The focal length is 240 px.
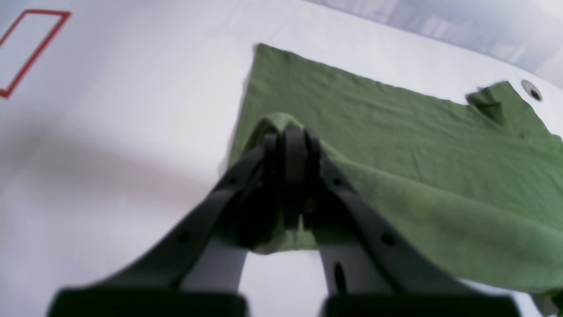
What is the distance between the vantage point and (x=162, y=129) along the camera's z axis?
286mm

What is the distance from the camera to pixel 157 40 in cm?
34.6

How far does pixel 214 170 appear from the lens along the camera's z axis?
0.913ft

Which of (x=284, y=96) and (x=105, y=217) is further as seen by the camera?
(x=284, y=96)

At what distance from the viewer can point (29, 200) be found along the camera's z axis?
0.22 metres

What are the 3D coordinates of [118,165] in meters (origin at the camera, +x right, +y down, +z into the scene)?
(-0.178, 0.005, 0.253)

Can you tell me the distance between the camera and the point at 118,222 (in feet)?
0.75

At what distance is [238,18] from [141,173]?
0.32 metres

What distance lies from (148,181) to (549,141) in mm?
694

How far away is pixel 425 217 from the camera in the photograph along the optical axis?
291mm

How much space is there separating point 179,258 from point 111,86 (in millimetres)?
329

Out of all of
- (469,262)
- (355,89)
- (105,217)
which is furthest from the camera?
(355,89)

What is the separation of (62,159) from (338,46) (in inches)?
17.50

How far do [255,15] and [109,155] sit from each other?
13.45 inches

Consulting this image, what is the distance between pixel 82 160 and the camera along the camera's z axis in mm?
247

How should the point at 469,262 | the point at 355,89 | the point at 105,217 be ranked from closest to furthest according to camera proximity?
1. the point at 105,217
2. the point at 469,262
3. the point at 355,89

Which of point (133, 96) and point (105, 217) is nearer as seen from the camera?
point (105, 217)

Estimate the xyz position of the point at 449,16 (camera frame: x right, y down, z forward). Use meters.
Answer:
(0.391, -0.345, 0.566)

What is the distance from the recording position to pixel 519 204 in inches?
14.46

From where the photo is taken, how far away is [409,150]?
0.37 m

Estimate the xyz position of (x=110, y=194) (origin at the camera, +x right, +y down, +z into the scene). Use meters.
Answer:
(-0.176, 0.034, 0.237)

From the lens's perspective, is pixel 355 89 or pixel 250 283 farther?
pixel 355 89

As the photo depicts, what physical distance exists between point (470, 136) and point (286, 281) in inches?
16.15
